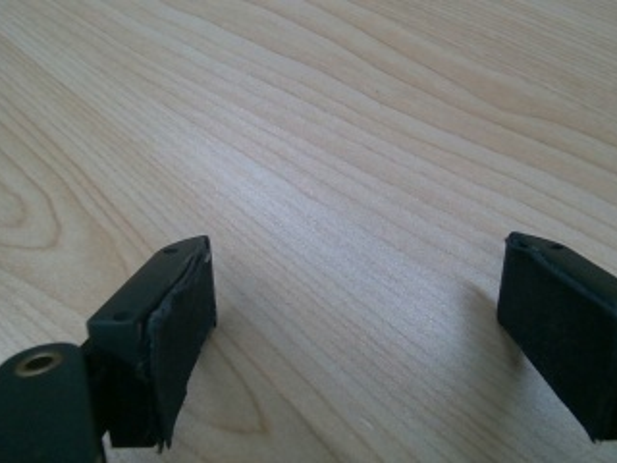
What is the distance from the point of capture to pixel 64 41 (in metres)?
0.161

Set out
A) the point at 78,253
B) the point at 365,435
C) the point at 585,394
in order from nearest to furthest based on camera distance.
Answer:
the point at 585,394 < the point at 365,435 < the point at 78,253

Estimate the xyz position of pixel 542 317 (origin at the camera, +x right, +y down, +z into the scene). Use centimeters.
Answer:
(4.3, 1.6, 7.6)

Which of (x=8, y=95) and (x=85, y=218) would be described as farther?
(x=8, y=95)

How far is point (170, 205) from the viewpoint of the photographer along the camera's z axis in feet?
0.406

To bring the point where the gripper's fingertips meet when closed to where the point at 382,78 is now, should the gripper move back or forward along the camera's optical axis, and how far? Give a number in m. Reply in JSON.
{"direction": "forward", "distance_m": 0.036}

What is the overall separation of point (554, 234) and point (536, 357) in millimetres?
52

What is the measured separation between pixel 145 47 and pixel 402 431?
0.155 metres

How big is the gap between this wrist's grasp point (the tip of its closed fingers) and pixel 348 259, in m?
0.003

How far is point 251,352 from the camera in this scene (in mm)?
103

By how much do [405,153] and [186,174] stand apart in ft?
0.224

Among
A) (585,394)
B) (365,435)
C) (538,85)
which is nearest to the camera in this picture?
(585,394)

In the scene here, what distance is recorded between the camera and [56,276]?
114 millimetres

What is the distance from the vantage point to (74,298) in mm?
111

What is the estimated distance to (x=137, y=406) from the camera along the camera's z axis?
65mm

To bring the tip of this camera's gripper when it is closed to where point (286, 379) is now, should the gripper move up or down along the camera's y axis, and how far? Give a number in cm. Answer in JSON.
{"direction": "down", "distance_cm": 2.9}

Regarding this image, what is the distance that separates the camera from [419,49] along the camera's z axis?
0.155m

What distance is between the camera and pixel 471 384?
98 mm

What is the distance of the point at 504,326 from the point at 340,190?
5.8cm

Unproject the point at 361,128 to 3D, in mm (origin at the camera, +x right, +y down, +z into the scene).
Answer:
(17, -34, 137)

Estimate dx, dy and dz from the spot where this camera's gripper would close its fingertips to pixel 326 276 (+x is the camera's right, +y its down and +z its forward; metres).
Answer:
(-0.008, 0.006, 0.000)

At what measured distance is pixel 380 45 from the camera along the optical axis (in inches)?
6.16

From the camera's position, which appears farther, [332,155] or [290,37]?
[290,37]

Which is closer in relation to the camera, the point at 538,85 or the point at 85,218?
the point at 85,218

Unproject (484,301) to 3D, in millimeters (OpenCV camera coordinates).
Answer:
(46, 18, 108)

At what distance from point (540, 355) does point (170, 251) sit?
0.074 meters

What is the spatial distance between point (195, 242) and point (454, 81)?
109 millimetres
